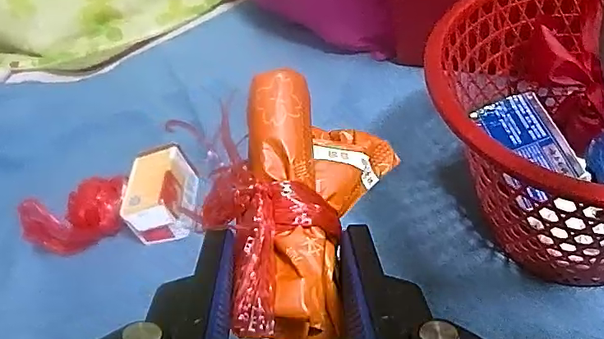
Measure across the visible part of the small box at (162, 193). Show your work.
Physical size ~ 9.7 cm
Endpoints: (149, 244), (176, 144)
Size in pixels = sqrt((176 - 149)**2 + (244 - 144)**2) = 104 px
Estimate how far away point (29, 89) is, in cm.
75.7
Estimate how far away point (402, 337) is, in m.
0.080
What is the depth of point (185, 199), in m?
0.449
